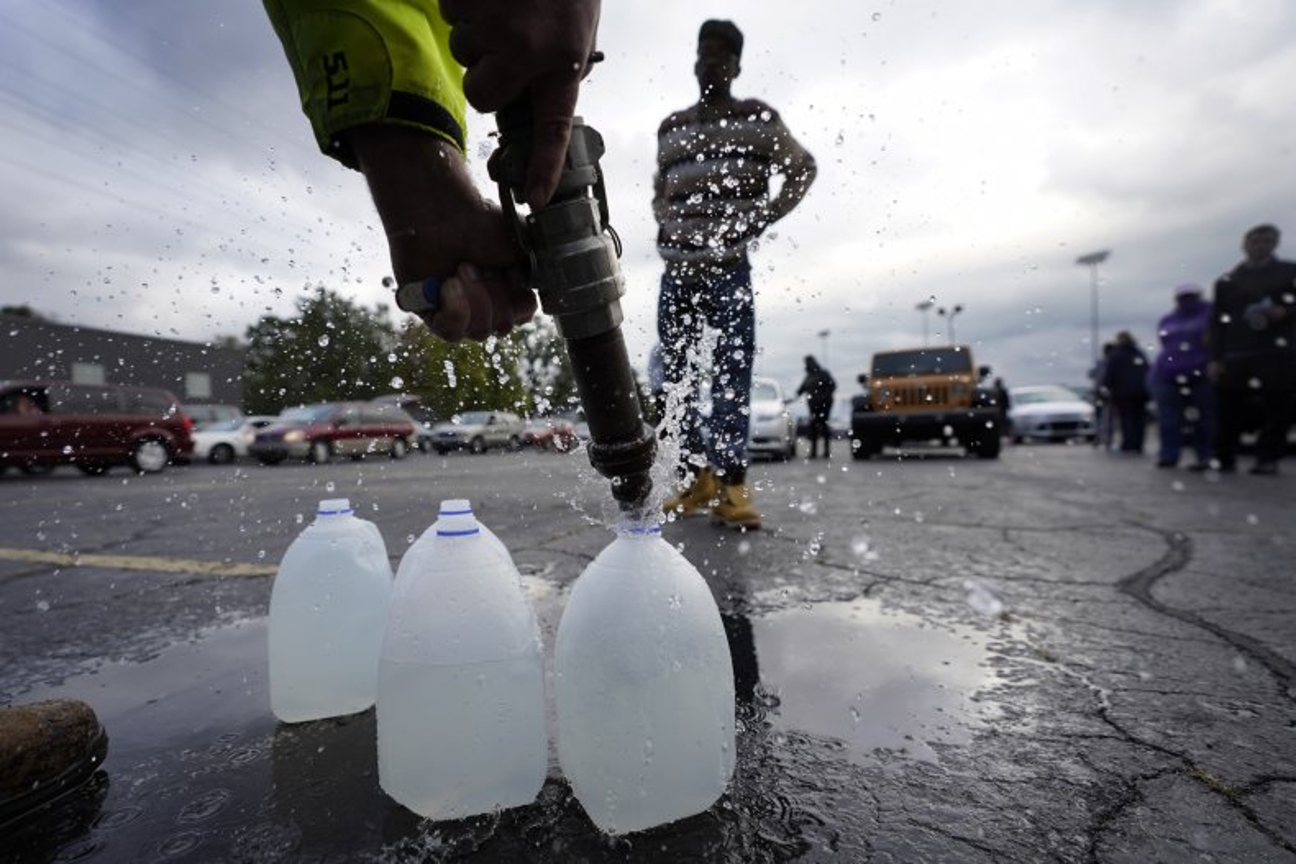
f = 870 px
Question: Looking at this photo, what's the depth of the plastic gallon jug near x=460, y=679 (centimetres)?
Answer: 69.2 cm

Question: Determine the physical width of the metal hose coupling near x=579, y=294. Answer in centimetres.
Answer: 7.1 cm

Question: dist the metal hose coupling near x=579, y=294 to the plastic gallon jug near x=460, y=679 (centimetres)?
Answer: 32.5 cm

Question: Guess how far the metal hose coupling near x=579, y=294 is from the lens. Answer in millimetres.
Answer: 716 mm

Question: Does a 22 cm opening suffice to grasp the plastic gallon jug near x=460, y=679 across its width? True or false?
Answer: True

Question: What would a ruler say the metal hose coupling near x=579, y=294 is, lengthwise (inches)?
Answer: 14.0 in

